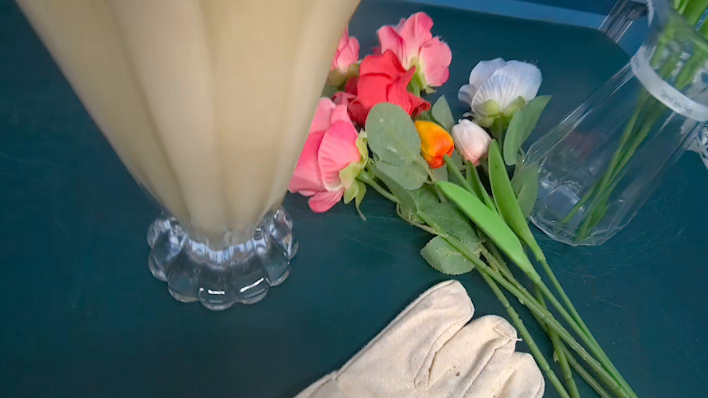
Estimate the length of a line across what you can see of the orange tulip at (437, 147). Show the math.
True span: about 3.5 cm
Edge pixels: (432, 122), (441, 165)
Span in the image = sqrt((441 - 432)^2 + (165 - 122)^2) = 44 px
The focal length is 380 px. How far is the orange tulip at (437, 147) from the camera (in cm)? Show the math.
Distance from the camera = focal length * true span / span in the image = 380 * 3.5 / 44 = 30.2 cm
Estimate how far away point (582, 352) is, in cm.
27.8
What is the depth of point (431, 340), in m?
0.253
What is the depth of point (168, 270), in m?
0.220
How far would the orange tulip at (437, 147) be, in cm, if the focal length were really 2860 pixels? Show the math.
Distance from the camera = focal length * true span / span in the image = 2860 * 3.5 / 44 = 227.5 cm
